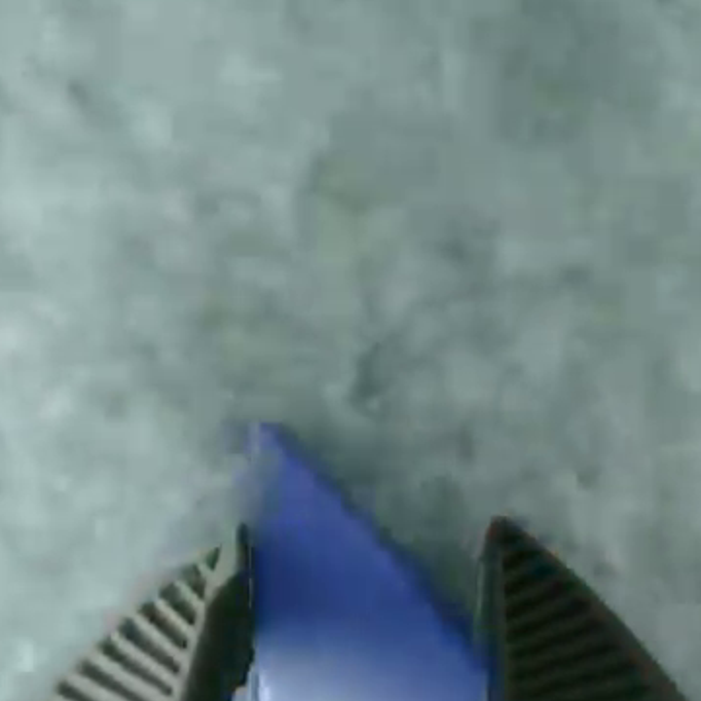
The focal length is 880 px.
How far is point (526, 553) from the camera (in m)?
0.12
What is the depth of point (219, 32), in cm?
10.9
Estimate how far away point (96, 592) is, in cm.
12.4
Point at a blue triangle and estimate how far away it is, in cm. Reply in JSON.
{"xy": [368, 676], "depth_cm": 11.7}
